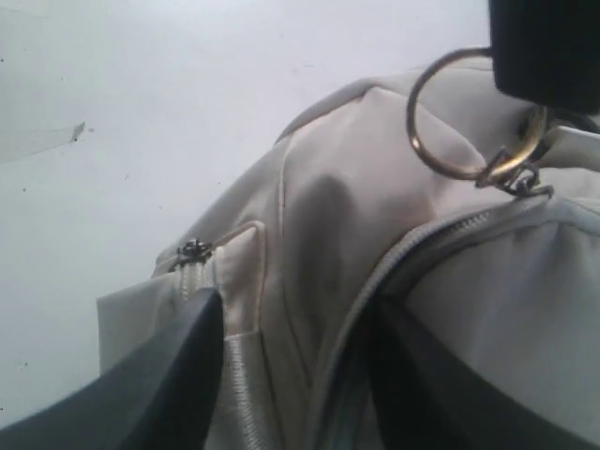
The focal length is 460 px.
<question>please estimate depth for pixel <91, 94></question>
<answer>318 millimeters</answer>
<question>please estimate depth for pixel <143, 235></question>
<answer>286 millimeters</answer>
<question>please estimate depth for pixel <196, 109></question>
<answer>339 millimeters</answer>
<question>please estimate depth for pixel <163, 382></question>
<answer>75 millimeters</answer>
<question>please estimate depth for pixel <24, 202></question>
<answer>274 millimeters</answer>
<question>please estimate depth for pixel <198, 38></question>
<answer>368 millimeters</answer>
